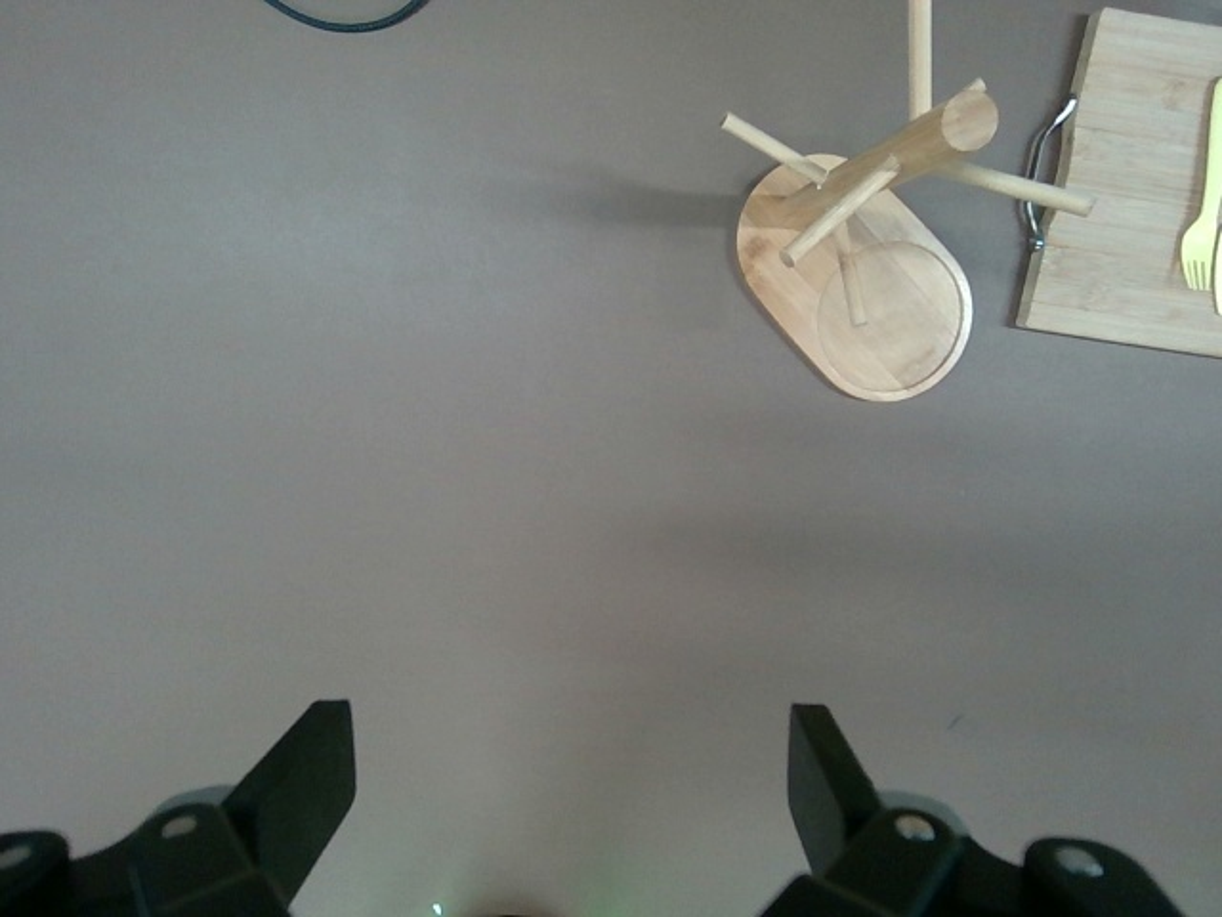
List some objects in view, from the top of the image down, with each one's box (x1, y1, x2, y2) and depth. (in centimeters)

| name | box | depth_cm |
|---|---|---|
| wooden mug tree | [722, 0, 1094, 401] | 57.9 |
| wooden cutting board | [1018, 10, 1222, 357] | 56.9 |

